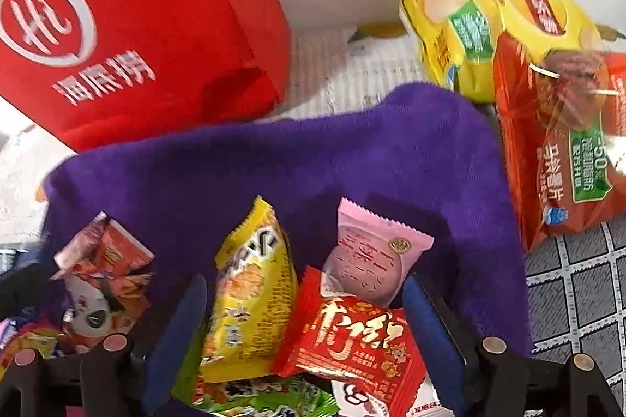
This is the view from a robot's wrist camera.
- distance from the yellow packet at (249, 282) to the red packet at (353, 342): 5.3 cm
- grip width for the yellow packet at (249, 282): 3.8 cm
